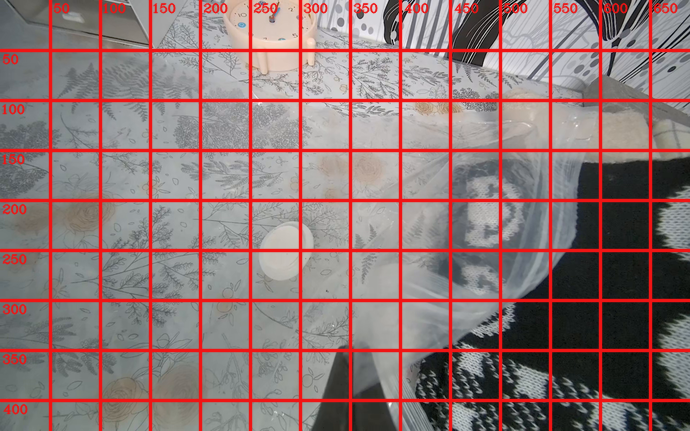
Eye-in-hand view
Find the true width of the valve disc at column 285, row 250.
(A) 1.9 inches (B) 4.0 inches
(A)
